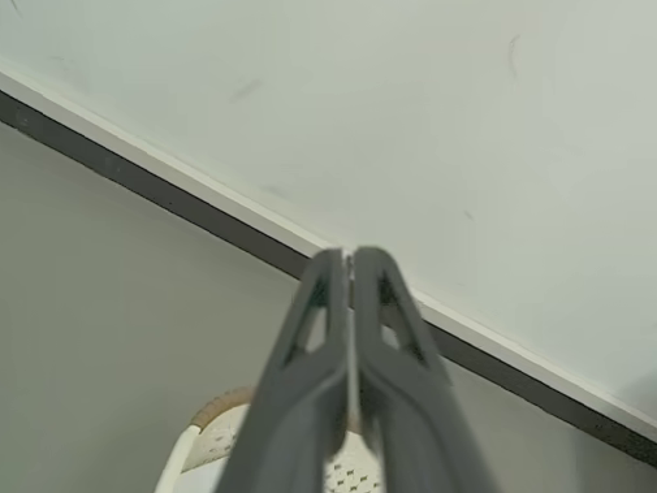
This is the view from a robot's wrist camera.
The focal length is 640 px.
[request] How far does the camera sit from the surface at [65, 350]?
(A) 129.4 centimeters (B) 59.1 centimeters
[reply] B
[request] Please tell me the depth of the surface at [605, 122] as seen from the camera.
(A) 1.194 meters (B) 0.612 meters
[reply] B
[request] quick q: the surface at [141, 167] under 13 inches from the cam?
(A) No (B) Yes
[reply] A
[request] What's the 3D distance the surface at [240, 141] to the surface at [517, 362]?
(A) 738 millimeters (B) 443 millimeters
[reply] B
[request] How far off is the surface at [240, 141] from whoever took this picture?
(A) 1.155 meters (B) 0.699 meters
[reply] B
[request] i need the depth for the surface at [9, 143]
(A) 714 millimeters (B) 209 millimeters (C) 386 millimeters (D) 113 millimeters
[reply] A
